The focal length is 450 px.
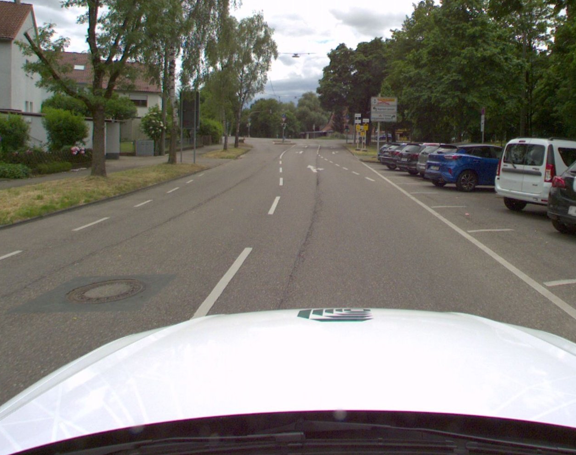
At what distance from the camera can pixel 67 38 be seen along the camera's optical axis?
1363 centimetres

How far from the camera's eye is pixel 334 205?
1051cm

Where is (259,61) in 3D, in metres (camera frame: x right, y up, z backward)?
(-2.97, 17.18, -45.30)

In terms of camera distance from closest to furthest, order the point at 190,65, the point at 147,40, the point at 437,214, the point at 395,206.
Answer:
the point at 437,214
the point at 395,206
the point at 147,40
the point at 190,65

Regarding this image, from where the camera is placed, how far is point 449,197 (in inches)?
451

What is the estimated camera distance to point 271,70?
45589 millimetres

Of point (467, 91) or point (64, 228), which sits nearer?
point (64, 228)

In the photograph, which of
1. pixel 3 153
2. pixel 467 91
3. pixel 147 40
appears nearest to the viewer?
pixel 147 40

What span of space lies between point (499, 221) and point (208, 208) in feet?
21.3

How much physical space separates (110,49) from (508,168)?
46.3ft

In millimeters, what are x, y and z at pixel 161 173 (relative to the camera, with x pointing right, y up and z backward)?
(-5201, 2301, -19210)

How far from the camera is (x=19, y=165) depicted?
17214 millimetres

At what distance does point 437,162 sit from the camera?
45.0 ft

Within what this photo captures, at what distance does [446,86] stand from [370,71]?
102 ft

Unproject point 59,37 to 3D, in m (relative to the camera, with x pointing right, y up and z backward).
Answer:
(-6.94, 5.72, -13.49)

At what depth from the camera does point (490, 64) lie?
24053 millimetres

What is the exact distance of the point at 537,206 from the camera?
910 cm

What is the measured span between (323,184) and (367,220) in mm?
7062

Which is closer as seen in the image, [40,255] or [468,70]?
[40,255]

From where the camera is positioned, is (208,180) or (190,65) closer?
(208,180)

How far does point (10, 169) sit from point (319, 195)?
38.3ft

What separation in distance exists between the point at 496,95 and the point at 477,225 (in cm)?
1972

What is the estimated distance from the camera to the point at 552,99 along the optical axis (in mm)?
27480
